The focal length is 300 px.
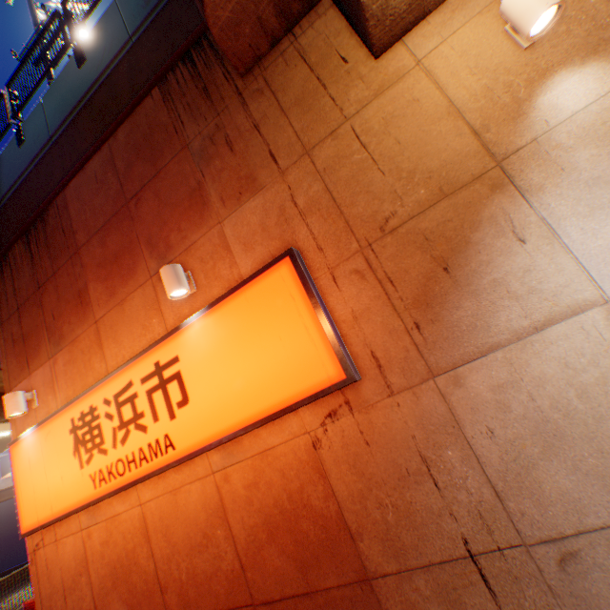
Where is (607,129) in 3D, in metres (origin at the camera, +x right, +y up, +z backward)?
(2.56, 1.49, -2.58)

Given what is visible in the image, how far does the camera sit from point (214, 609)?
3762mm

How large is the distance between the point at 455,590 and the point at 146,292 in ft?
17.0

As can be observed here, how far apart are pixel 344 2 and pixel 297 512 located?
5.68 metres

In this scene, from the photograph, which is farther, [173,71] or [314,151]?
[173,71]

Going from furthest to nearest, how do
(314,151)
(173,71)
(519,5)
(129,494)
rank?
(173,71)
(129,494)
(314,151)
(519,5)

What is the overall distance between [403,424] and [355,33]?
14.8ft

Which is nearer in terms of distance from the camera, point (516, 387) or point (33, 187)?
point (516, 387)

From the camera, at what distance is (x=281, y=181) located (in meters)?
3.94

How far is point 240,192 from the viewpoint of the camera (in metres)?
4.21

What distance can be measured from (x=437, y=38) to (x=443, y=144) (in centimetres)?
121

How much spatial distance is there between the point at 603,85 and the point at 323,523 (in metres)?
4.90

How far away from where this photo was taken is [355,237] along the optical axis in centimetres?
344

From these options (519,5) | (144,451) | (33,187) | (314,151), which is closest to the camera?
(519,5)

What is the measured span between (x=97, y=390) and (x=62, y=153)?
519 cm

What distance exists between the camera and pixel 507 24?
2.98 meters

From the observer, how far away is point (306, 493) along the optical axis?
3.40m

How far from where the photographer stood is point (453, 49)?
3178mm

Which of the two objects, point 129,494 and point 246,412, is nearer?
point 246,412

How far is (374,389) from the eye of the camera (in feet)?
10.5

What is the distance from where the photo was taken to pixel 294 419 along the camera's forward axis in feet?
11.6

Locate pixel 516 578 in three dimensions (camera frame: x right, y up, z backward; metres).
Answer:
(1.77, -2.29, -2.56)

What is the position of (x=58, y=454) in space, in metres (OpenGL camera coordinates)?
(-4.11, -2.49, -5.09)
